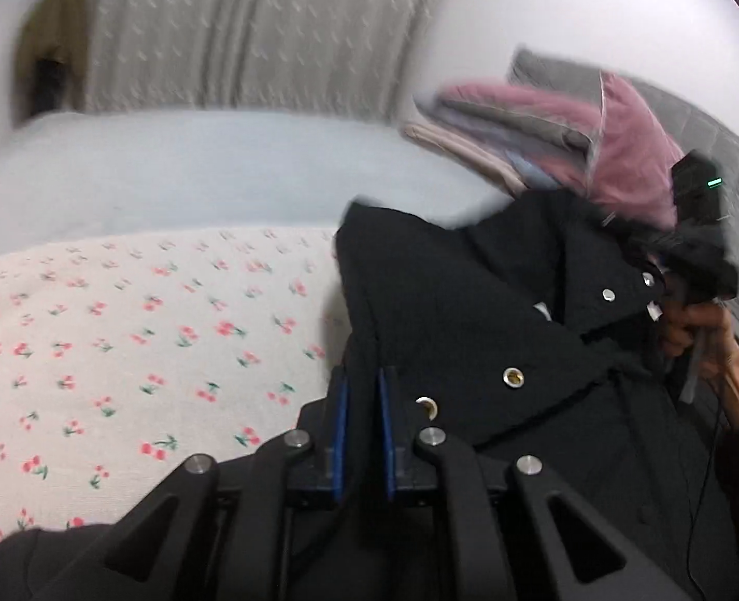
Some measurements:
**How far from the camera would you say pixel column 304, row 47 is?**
143.8 cm.

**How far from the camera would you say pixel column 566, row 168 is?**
57.5 cm.

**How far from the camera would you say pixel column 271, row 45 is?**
134.6 cm.

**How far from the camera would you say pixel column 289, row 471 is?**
6.7 cm.

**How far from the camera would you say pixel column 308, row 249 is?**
25.7 cm.

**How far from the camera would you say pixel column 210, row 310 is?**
17.7 cm.

